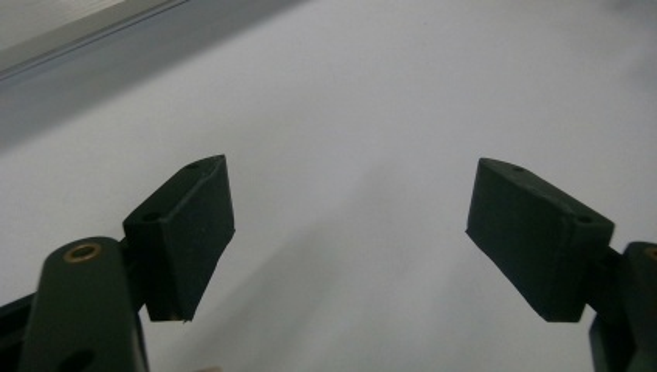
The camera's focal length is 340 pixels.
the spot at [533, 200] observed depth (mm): 80
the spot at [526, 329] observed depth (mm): 136
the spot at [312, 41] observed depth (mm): 207
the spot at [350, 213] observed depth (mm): 155
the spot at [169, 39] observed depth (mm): 195
